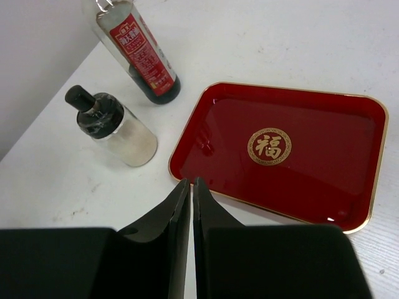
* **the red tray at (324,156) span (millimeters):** 241
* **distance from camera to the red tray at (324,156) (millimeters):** 290
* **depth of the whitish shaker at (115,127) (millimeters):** 309
